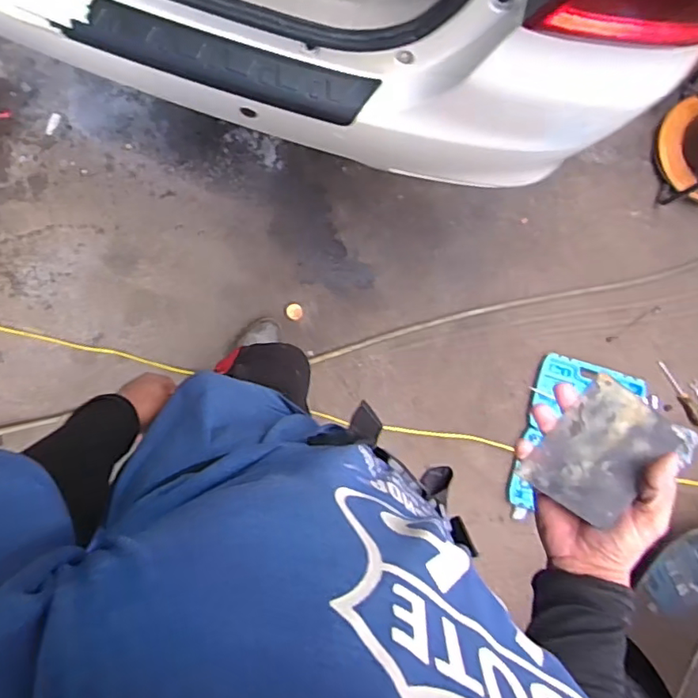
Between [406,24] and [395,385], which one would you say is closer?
[406,24]

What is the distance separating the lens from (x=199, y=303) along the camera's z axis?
137.8cm

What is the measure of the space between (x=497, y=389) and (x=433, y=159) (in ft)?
2.381

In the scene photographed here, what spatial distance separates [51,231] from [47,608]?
1.380 m

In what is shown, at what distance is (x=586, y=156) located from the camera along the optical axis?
5.101 ft

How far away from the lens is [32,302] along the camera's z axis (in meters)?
1.307

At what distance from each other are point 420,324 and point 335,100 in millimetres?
776

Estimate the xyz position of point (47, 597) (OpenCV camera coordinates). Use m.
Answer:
(-0.093, 0.077, 0.168)

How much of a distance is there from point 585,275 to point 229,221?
3.132 ft

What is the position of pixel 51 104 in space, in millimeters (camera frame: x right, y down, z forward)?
(-750, -618, 1333)

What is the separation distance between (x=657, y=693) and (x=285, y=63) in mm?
1276

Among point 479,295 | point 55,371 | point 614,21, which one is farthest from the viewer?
point 479,295

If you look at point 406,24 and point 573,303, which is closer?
point 406,24

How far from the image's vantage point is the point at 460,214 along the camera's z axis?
1450mm

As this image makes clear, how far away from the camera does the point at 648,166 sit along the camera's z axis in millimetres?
1536

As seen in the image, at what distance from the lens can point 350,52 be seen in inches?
28.27

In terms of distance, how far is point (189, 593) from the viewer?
181 millimetres

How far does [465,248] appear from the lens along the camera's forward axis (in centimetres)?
146.9

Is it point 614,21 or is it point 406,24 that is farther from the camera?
point 406,24

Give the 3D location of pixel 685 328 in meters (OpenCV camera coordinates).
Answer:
(0.929, -0.061, 1.608)

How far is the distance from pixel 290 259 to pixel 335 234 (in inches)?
5.28

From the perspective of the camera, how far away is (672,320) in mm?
1598

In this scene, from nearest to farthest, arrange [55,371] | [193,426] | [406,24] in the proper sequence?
[193,426]
[406,24]
[55,371]
